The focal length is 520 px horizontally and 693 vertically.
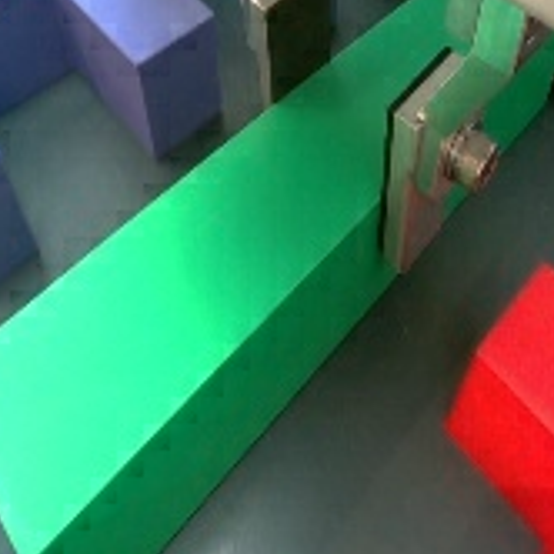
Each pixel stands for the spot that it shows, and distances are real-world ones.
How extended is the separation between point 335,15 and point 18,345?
163mm

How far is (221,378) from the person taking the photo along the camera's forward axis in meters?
0.108

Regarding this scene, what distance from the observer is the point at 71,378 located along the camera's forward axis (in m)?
0.105

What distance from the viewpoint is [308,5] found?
153 millimetres

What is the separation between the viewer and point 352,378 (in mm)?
145

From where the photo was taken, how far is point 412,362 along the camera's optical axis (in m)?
0.147

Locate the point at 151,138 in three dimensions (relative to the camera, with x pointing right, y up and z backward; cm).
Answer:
(-4.1, 3.5, -17.8)

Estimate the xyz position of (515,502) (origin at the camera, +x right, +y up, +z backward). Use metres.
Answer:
(0.060, -0.043, -0.126)

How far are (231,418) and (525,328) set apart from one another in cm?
7.0

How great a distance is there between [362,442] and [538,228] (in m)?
0.087

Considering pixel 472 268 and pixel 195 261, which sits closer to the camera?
pixel 195 261

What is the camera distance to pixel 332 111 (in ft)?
0.480

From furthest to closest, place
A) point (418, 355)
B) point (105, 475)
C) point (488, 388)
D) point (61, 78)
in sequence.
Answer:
1. point (61, 78)
2. point (418, 355)
3. point (488, 388)
4. point (105, 475)

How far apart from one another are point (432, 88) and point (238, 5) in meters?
0.127

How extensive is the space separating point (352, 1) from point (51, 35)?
12.2cm

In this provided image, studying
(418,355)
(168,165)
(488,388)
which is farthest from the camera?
(168,165)

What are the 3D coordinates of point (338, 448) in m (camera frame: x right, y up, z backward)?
(0.016, -0.034, -0.136)

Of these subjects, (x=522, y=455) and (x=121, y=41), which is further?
(x=121, y=41)

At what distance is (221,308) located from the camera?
11.2cm

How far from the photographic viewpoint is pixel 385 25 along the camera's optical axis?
0.179 metres

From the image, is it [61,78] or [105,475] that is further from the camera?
[61,78]

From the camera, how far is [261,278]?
115mm

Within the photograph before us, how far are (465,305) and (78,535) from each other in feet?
0.377
